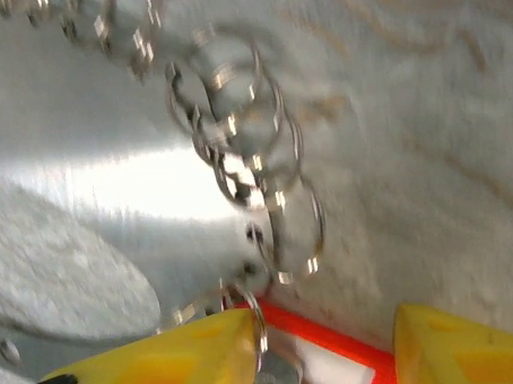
TCP lateral offset to the red-headed key located at (336, 377):
0.003m to the right
Tool tip up/down in camera frame to the red-headed key located at (336, 377):
down
